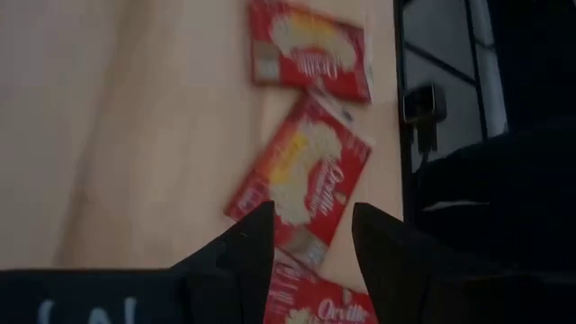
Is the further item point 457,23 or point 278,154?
point 457,23

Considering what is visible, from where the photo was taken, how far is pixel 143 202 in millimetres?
226

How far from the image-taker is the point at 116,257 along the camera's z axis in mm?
209

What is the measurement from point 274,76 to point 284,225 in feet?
0.490

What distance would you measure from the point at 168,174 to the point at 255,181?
7.3cm

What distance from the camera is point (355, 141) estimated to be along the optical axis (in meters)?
0.336

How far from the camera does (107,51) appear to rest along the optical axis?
0.235m

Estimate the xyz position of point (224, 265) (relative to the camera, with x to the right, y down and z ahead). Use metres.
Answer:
(-0.014, 0.021, 0.061)

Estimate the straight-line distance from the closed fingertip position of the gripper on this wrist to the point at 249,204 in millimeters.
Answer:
157

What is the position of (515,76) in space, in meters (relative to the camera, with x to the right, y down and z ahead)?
(1.658, -0.653, 2.119)

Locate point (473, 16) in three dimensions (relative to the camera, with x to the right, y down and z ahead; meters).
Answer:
(1.447, -1.165, 2.266)

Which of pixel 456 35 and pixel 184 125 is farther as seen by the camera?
pixel 456 35

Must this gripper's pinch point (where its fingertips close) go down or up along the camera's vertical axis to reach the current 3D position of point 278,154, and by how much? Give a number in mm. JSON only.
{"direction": "up", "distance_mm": 29}

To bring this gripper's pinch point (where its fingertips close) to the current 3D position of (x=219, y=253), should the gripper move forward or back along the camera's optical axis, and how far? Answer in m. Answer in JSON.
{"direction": "back", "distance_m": 0.044}

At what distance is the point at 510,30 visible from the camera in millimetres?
2228

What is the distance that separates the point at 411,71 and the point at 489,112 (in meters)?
2.038

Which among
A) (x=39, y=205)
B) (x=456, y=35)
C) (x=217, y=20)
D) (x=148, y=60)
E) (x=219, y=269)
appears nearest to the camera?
(x=219, y=269)

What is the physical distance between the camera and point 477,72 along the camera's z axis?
2100mm

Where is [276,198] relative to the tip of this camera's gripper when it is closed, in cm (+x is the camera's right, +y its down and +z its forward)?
(-2.2, 1.2, 15.9)

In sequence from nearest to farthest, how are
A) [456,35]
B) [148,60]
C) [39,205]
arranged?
1. [39,205]
2. [148,60]
3. [456,35]

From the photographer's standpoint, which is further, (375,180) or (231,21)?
(375,180)

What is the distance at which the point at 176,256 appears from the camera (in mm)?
229

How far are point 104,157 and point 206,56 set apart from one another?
129 millimetres

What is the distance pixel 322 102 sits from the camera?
326mm

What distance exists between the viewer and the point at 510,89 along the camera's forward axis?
212.8cm

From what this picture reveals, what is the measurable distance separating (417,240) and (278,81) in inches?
9.99

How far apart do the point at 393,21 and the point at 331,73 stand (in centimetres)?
18.5
